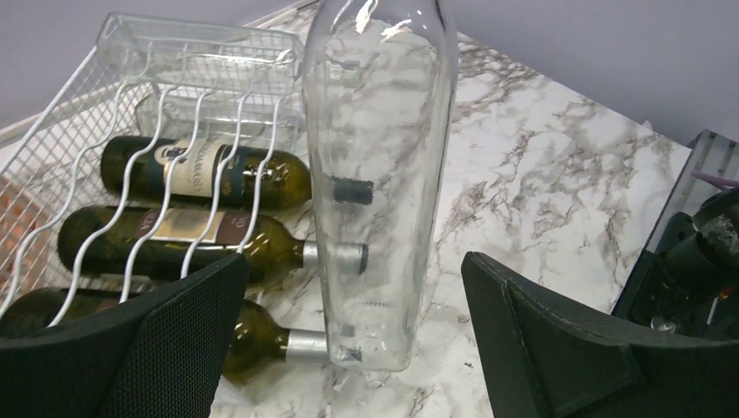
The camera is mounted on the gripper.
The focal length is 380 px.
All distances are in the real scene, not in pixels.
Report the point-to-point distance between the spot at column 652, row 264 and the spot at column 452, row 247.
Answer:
roughly 24.5 centimeters
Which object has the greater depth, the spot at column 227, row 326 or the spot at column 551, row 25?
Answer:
The spot at column 551, row 25 is the farther one.
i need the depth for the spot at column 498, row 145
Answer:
It's 56.2 centimeters away.
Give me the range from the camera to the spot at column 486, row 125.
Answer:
58.5 centimeters or so.
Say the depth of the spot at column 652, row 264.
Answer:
The depth is 45.5 centimeters.
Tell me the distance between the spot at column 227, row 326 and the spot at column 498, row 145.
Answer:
Around 51.3 centimeters.
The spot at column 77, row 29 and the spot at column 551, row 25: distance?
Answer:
It's about 73.6 centimeters.
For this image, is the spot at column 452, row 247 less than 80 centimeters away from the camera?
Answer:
Yes
